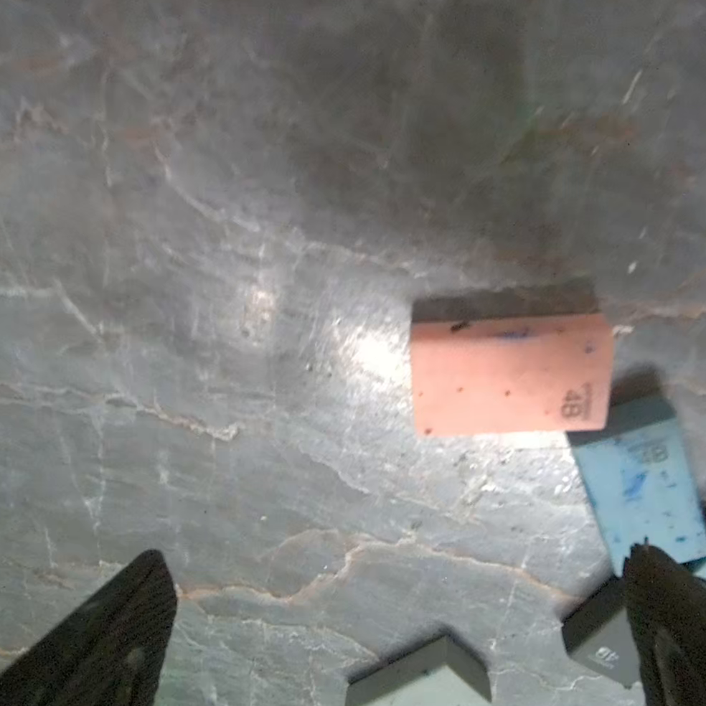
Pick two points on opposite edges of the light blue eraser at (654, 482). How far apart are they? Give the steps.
True size: about 2.4 cm
Edge pixels: (589, 502), (692, 472)
Apparent size = sqrt((692 - 589)^2 + (502 - 472)^2) = 107 px
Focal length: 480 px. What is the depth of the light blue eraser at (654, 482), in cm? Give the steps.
Distance = focal length * true size / apparent size = 480 * 2.4 / 107 = 10.8 cm
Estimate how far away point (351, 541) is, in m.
0.142
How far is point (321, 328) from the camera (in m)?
0.115
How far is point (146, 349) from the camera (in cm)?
12.0
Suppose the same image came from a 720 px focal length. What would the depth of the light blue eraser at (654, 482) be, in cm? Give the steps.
Distance = focal length * true size / apparent size = 720 * 2.4 / 107 = 16.1 cm
